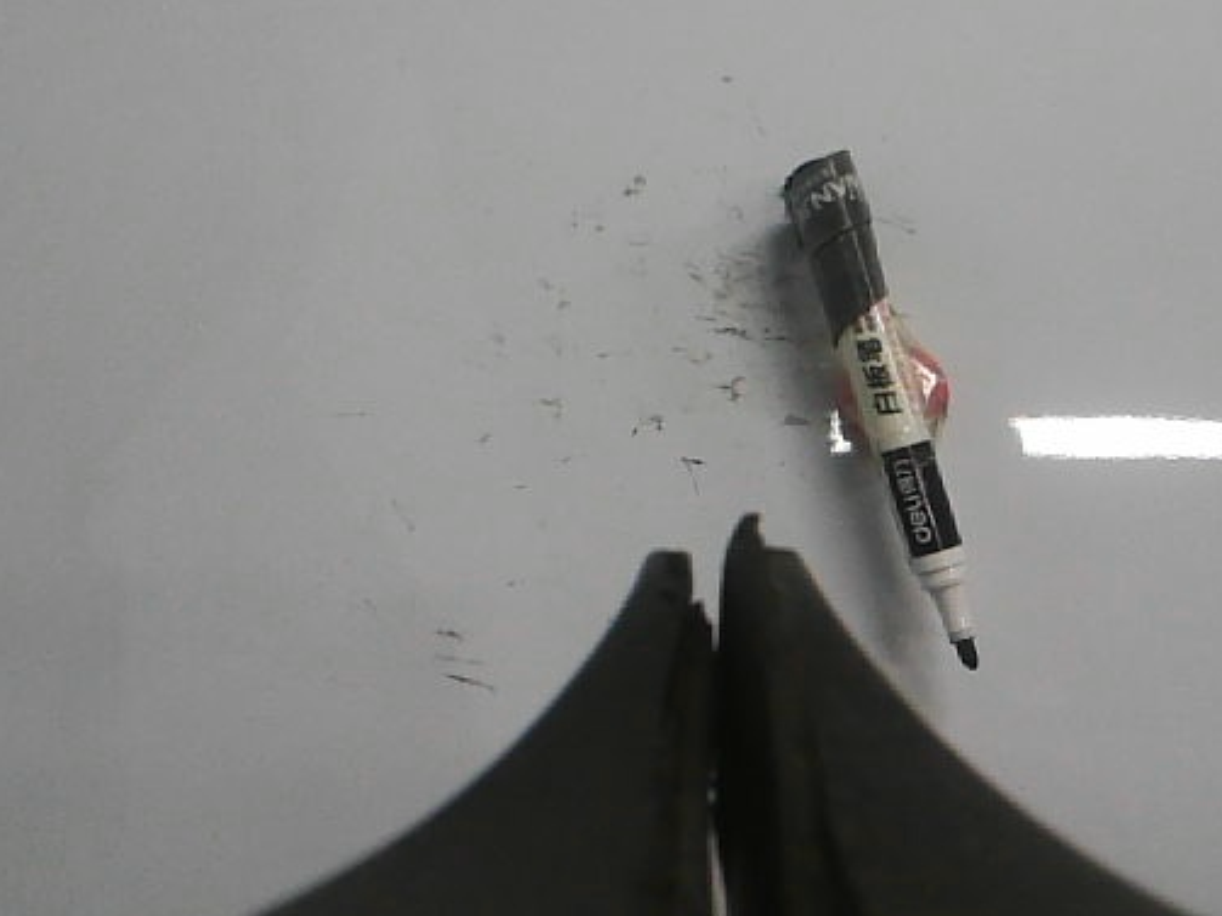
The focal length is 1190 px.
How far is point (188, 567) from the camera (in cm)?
33.4
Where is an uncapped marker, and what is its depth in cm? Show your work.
Position in the image: (887, 421)
Opposite edges: (860, 425), (924, 404)
Span in the image = √((924 − 860)² + (425 − 404)²) = 67 px
True span ≈ 1.8 cm
Distance from the camera = focal length × true span ÷ span in the image = 1190 × 1.8 ÷ 67 = 32.0 cm
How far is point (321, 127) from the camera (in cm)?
34.7
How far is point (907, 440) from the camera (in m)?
0.308
